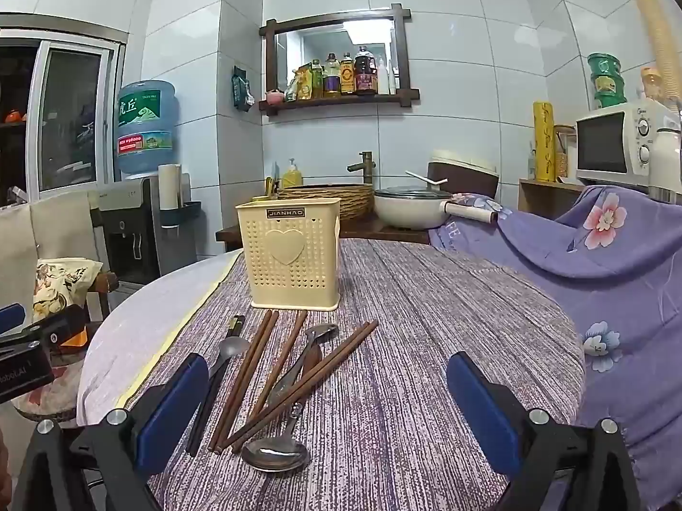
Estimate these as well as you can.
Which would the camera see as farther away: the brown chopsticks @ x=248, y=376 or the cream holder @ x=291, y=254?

the cream holder

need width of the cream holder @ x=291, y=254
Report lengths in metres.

0.135 metres

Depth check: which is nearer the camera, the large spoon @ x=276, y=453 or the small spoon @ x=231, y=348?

the large spoon

